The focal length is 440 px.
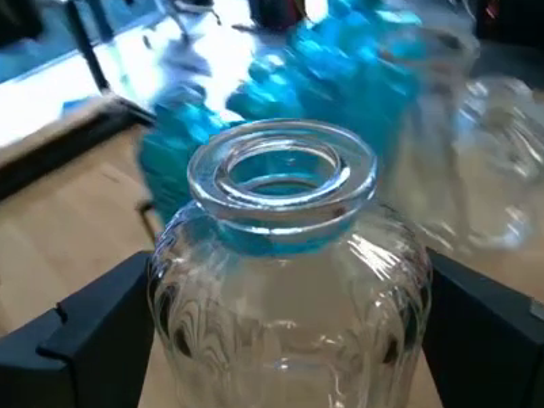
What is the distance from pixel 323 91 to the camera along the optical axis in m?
0.258

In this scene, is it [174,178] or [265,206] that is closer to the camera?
[265,206]

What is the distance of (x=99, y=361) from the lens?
0.066 metres

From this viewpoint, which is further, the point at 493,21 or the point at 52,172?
the point at 493,21

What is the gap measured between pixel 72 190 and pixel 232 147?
23.41 inches

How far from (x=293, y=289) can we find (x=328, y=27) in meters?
0.232

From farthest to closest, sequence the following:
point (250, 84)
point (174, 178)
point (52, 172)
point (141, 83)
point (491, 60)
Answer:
point (141, 83), point (491, 60), point (52, 172), point (250, 84), point (174, 178)

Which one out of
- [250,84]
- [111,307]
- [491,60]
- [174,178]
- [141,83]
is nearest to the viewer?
[111,307]

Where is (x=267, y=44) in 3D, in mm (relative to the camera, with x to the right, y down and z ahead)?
(-34, -1167, 3180)

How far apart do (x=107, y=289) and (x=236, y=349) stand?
2.6 centimetres

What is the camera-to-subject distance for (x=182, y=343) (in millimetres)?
83

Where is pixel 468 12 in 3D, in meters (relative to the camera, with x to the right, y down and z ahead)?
(1.241, -1.215, 2.839)

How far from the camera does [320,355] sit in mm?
78

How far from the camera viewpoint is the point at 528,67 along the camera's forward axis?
2.322 m

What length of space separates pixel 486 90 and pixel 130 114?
0.621 meters

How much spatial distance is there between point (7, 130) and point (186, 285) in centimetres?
311.6

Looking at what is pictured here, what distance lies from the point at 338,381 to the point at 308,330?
12 mm

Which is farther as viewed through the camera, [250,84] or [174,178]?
[250,84]

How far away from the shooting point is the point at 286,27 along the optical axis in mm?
3247

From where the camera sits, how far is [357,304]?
0.080m

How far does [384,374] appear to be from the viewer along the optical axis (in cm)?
8.4

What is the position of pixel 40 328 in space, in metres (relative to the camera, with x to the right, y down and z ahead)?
(-0.035, 0.019, 0.064)

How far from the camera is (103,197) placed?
1.955ft
